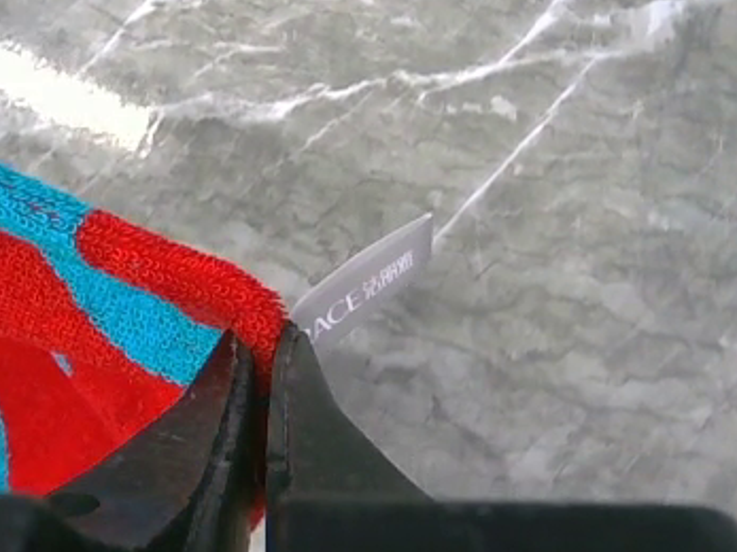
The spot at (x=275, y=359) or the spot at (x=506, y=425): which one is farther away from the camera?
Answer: the spot at (x=506, y=425)
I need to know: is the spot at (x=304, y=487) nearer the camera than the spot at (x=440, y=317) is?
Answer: yes
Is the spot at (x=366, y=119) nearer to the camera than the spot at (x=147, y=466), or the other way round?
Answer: the spot at (x=147, y=466)
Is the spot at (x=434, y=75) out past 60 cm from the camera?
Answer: no
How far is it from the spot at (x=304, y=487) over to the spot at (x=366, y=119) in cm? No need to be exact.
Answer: 18 cm
